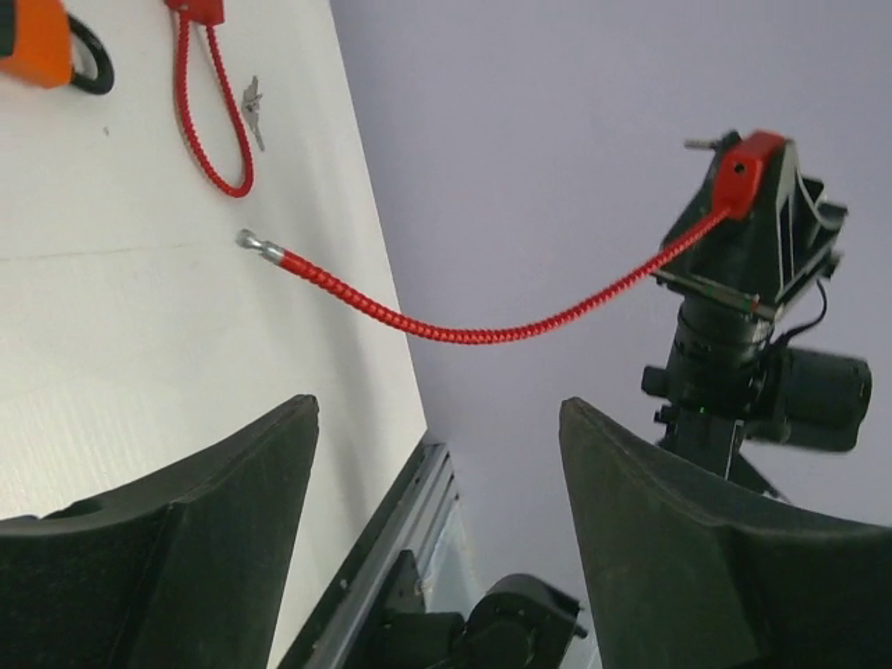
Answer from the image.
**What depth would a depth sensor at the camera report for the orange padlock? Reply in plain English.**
From where the picture was taken, the orange padlock is about 7.9 inches away.

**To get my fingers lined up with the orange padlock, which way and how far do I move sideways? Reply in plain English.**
Laterally, the orange padlock lies away from the gripper tips by 5.9 inches to the left.

